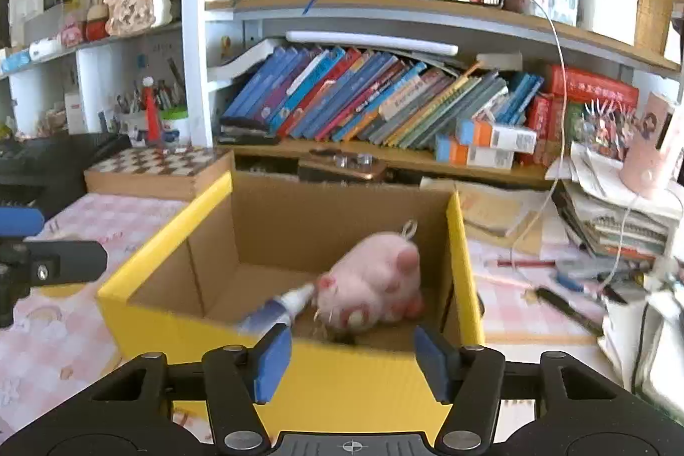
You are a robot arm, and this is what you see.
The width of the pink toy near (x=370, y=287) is 10 cm.
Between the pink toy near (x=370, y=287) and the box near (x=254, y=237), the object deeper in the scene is the box.
